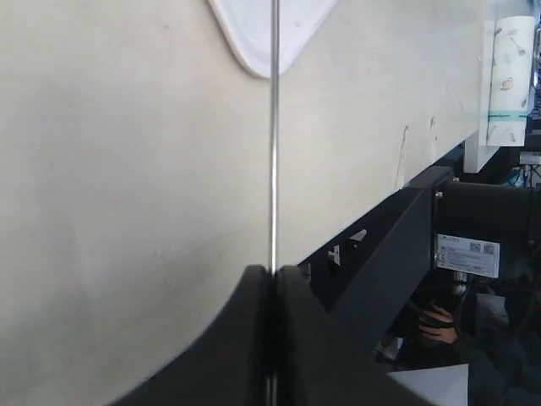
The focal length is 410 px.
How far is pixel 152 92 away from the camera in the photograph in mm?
160

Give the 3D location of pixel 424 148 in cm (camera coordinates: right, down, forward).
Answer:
(18.1, -4.1, 48.7)

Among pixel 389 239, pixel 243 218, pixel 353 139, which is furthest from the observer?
pixel 389 239

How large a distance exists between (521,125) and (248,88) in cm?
76.3

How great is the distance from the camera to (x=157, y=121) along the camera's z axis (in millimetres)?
163

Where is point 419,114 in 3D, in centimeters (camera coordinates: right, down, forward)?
(16.8, -7.7, 46.5)

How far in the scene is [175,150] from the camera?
0.561ft

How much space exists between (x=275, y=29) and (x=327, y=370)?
190 millimetres

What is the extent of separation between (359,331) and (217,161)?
287 millimetres

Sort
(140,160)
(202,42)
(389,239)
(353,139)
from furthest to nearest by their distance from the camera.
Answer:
(389,239)
(353,139)
(202,42)
(140,160)

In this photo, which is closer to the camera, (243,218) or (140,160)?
(140,160)

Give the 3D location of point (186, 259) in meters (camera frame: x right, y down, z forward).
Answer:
(-0.036, 0.032, 0.179)

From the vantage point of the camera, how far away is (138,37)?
6.05 inches

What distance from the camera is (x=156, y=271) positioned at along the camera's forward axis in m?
0.166

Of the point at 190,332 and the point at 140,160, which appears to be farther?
the point at 190,332

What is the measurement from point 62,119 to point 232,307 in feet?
0.279

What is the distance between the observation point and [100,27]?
14.1 cm

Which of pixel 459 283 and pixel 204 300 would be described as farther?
pixel 459 283

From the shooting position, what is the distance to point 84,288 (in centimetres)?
14.1

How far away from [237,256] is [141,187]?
0.069 metres

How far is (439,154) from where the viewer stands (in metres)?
0.546

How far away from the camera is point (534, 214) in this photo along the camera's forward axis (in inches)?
15.55
